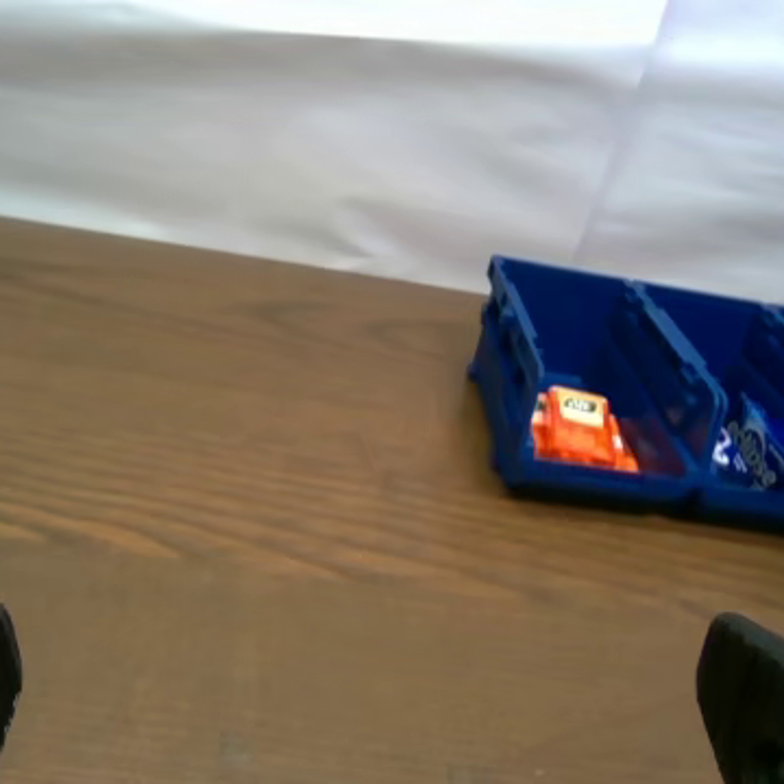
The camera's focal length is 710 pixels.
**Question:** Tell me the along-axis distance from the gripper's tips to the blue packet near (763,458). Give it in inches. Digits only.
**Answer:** 11.4

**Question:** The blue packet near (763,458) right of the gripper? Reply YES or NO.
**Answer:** YES.

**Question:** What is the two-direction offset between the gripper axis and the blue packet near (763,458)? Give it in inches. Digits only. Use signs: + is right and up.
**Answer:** 8.8, -5.5

